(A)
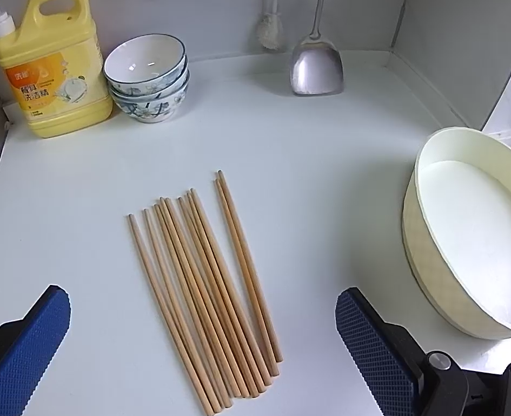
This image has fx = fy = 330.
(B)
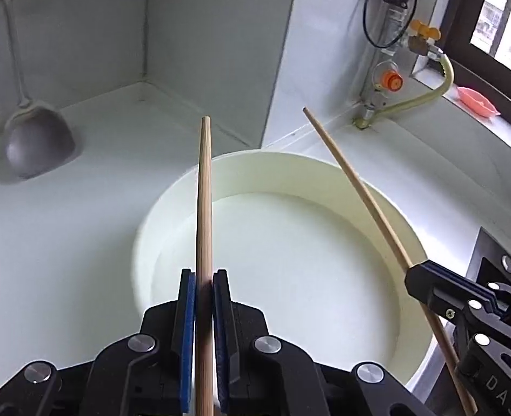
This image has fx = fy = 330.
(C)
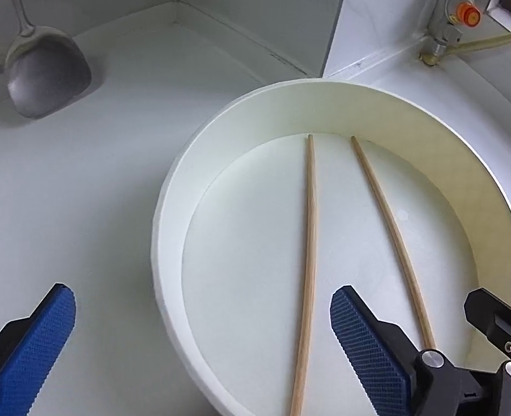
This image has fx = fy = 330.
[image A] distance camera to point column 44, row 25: 0.302 m.
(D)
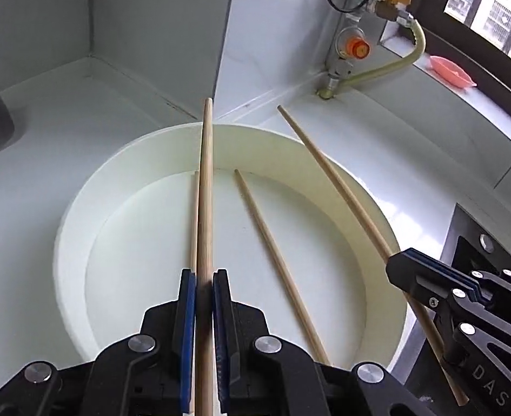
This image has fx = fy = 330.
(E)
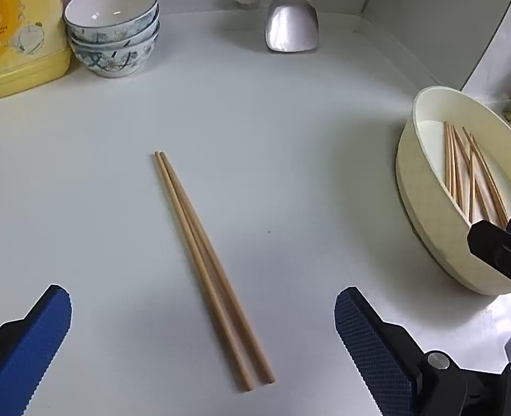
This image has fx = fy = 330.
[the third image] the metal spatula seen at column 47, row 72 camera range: 0.278 m.
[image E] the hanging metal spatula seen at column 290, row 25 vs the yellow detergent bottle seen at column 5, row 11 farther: The hanging metal spatula.
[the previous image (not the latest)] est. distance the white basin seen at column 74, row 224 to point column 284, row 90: 0.378 m.
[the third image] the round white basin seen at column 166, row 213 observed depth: 0.190 m.
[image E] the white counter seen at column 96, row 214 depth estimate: 0.277 m.
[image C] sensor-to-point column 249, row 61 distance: 0.384 m.
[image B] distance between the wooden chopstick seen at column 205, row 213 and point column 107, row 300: 0.211 m.
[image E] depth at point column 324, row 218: 0.331 m.
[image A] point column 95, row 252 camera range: 0.338 m.
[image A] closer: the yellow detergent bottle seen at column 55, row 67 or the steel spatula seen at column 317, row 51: The yellow detergent bottle.
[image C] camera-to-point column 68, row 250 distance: 0.245 m.
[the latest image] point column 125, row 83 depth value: 0.377 m.
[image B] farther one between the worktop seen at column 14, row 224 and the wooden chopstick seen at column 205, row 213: The worktop.
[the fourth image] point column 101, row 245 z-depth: 0.272 m.
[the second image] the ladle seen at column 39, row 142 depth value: 0.354 m.
